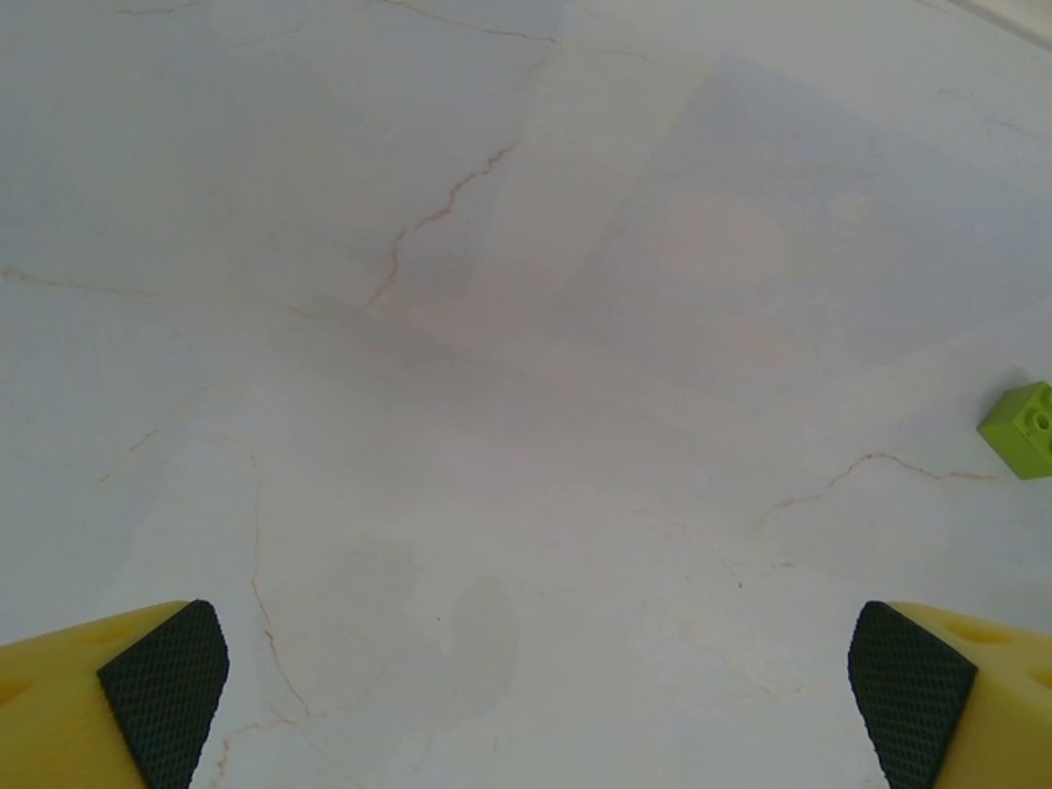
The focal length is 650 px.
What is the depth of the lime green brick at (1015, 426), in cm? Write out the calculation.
Physical span ≈ 3.9 cm
Edge pixels: (1015, 388), (1015, 472)
Span in pixels = 472 - 388 = 84 px
Depth = focal length × physical span / span in pixels = 650 × 3.9 / 84 = 30.2 cm
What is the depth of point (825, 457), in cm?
27.6
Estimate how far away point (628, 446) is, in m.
0.257
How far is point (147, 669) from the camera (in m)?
0.077
